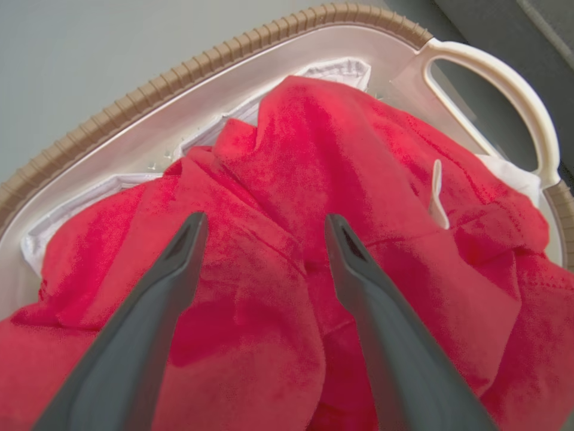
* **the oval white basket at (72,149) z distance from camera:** 12 cm
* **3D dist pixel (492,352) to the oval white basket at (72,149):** 20 cm
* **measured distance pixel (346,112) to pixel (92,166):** 13 cm
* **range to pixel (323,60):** 20 cm
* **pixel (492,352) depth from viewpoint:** 12 cm
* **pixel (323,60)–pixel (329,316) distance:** 17 cm
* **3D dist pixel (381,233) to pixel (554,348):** 9 cm
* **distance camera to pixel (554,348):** 13 cm
